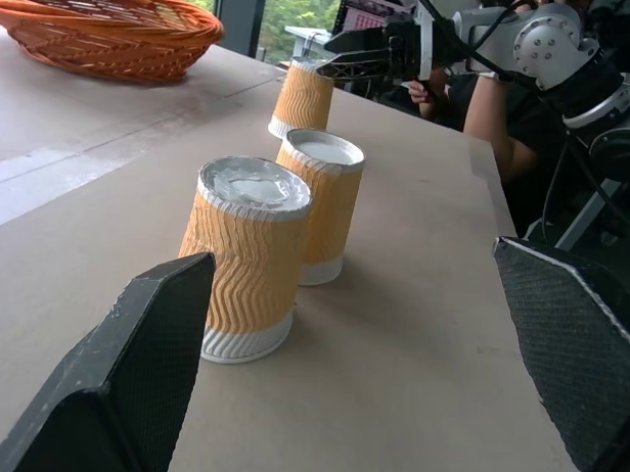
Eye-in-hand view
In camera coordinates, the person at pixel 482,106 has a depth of 819 mm.
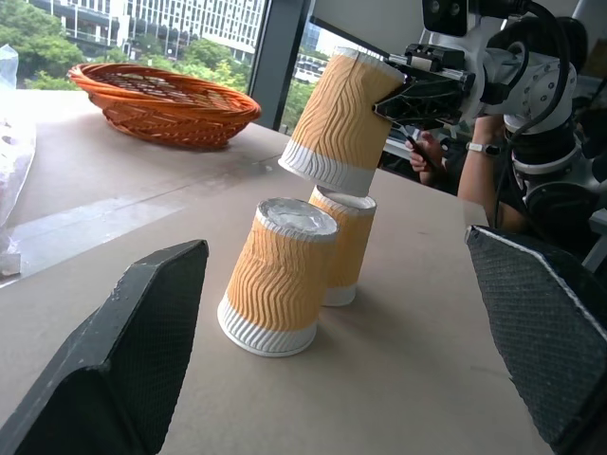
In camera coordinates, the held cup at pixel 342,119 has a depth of 248 mm.
